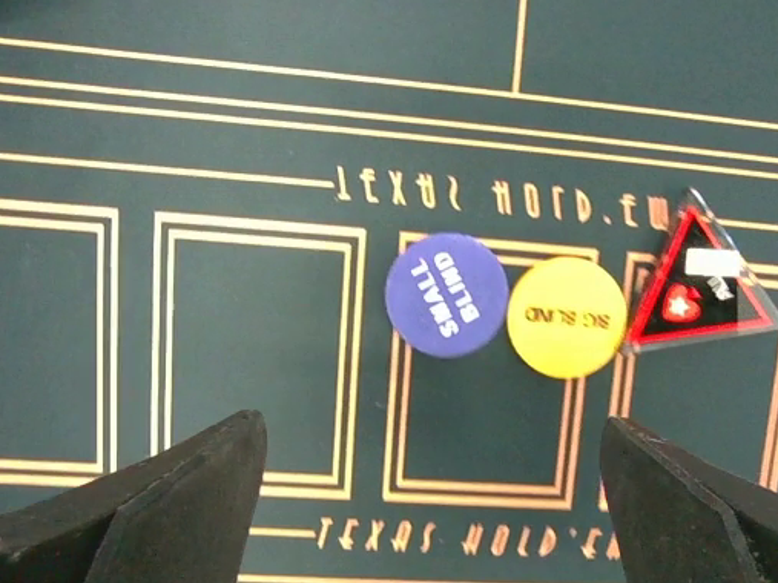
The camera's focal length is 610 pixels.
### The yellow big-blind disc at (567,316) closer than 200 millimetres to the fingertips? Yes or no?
Yes

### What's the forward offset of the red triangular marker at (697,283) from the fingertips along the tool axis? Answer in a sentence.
Projected onto the approach axis, the distance from the fingertips to the red triangular marker at (697,283) comes to 93 millimetres.

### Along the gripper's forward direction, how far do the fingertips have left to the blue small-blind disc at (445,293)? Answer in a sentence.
Along the gripper's pointing direction, the blue small-blind disc at (445,293) lies ahead of the fingertips by 87 millimetres.

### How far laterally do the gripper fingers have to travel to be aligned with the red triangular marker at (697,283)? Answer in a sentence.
I need to move sideways to line up with the red triangular marker at (697,283), and the move is 103 millimetres to the right.

